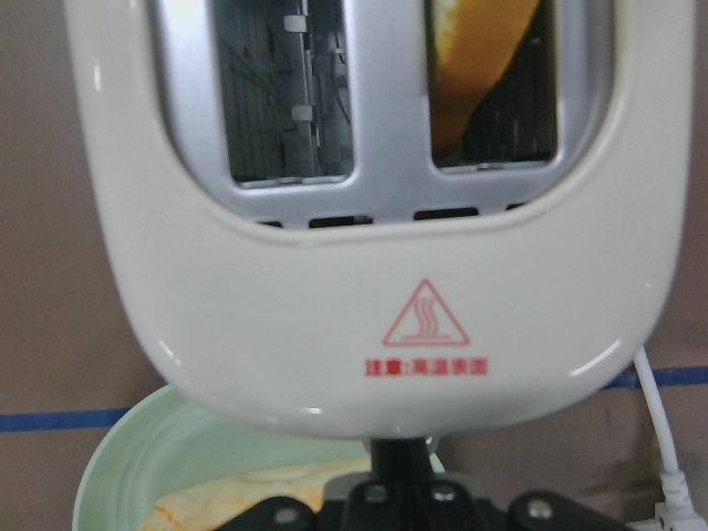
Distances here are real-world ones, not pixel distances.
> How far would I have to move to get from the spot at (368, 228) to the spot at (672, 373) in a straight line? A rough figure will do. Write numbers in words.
ten inches
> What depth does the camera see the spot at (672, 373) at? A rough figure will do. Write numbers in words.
eleven inches
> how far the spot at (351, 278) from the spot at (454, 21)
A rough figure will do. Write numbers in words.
two inches
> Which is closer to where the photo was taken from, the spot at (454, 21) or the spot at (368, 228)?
the spot at (454, 21)
